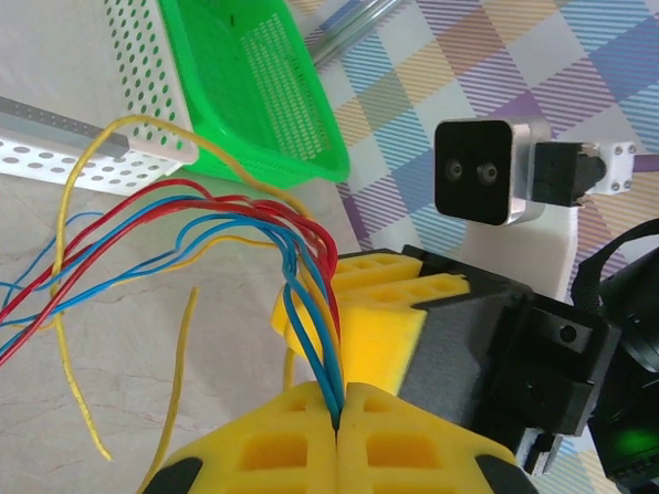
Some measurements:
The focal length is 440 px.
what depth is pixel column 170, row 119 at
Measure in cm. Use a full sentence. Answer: From the lens, pixel column 170, row 119 is about 37.1cm away.
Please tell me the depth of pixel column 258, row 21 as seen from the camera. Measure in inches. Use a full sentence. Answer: The distance from the camera to pixel column 258, row 21 is 26.0in.
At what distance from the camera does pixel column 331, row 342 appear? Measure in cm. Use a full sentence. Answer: Pixel column 331, row 342 appears at a camera distance of 8.6cm.
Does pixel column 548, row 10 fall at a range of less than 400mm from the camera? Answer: no
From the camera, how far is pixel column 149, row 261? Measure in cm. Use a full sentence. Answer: Pixel column 149, row 261 has a depth from the camera of 35.8cm.
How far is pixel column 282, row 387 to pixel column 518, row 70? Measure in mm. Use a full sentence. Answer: The segment joining pixel column 282, row 387 and pixel column 518, row 70 has a length of 609mm.
